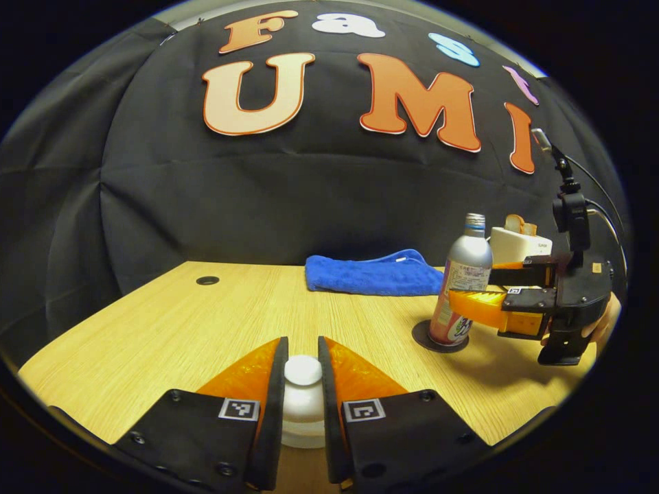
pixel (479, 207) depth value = 517 mm
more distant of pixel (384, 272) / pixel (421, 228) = pixel (421, 228)
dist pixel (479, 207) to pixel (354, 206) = 374 mm
